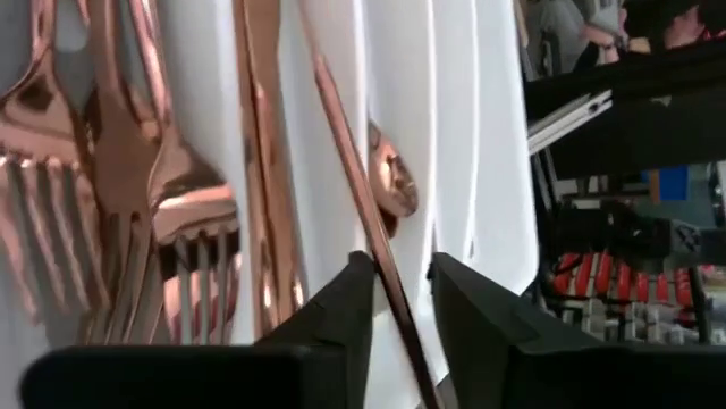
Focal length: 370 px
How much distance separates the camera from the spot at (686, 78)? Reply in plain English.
Roughly 333 millimetres from the viewpoint.

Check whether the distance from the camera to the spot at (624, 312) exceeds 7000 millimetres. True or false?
false

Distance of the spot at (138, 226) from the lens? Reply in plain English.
97 millimetres, roughly.

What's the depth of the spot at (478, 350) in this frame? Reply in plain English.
About 71 millimetres from the camera.

